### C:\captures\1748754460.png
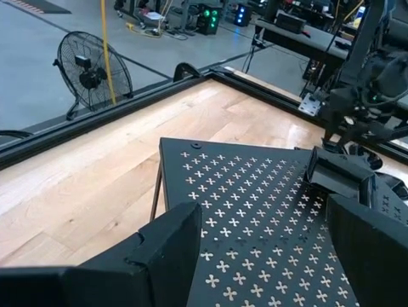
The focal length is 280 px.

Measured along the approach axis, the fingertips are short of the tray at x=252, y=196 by 97 mm.
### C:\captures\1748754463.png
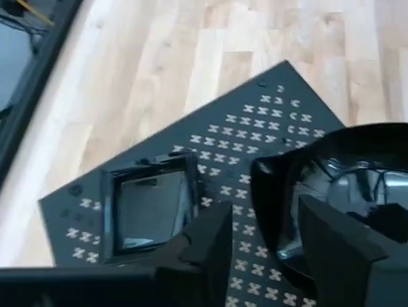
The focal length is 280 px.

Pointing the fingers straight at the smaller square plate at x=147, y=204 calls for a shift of 68 mm left and 34 mm down.
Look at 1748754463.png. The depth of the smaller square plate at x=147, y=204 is 176 mm.
